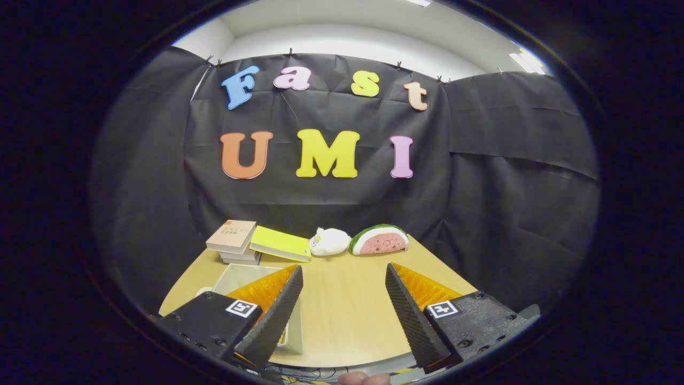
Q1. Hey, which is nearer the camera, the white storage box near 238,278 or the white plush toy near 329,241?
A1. The white storage box.

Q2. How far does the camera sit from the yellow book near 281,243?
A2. About 68.0 centimeters.

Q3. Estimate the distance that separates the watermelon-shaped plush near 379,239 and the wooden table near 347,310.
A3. About 43.5 centimeters.

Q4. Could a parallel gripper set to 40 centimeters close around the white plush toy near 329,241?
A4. Yes.

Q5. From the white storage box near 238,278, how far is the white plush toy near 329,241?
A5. About 44.1 centimeters.

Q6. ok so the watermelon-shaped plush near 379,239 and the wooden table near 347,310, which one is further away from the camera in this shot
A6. The watermelon-shaped plush.

